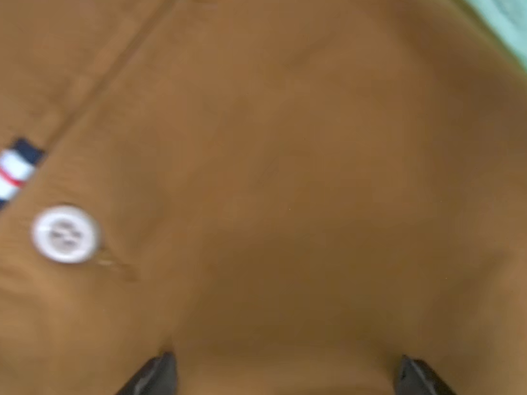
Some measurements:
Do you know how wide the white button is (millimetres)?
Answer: 18
